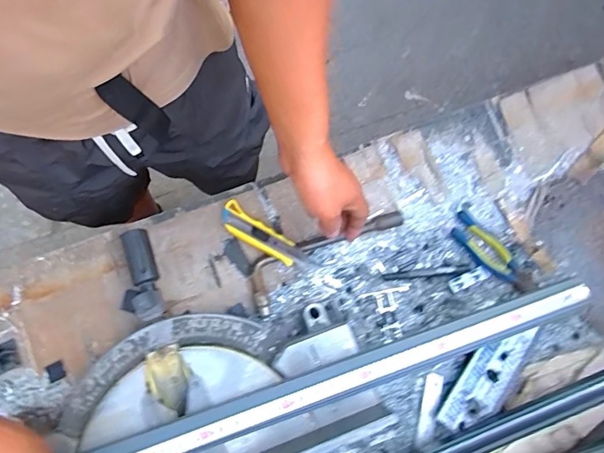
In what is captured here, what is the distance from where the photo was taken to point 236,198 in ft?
2.149

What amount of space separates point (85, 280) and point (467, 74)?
54.35 inches

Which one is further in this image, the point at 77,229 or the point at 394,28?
the point at 394,28

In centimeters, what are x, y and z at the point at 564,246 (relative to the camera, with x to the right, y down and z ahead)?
(41.6, 3.1, 71.4)

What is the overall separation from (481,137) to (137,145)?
53.5 cm

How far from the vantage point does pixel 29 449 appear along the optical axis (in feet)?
1.268

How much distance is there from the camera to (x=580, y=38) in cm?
163.1

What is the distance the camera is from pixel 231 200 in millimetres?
650

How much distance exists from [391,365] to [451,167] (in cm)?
34.1

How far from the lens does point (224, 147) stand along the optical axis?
2.340 ft

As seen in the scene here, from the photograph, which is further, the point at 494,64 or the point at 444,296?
the point at 494,64

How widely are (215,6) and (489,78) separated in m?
1.248

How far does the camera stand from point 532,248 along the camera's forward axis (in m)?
0.688

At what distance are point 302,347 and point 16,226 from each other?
1.205 metres

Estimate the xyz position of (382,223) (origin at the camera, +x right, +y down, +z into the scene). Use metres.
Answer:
(0.120, -0.004, 0.654)

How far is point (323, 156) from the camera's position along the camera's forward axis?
460 mm

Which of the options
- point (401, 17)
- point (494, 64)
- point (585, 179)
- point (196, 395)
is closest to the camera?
point (196, 395)

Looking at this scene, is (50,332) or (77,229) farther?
(77,229)

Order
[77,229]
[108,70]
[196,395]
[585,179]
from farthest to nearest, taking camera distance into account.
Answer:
[77,229] > [585,179] > [196,395] > [108,70]

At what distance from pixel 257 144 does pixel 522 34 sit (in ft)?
4.078

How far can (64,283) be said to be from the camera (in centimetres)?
61.1

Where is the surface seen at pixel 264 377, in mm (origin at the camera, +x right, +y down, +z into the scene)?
(-48, 189, 533)

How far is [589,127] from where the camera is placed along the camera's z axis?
2.415ft
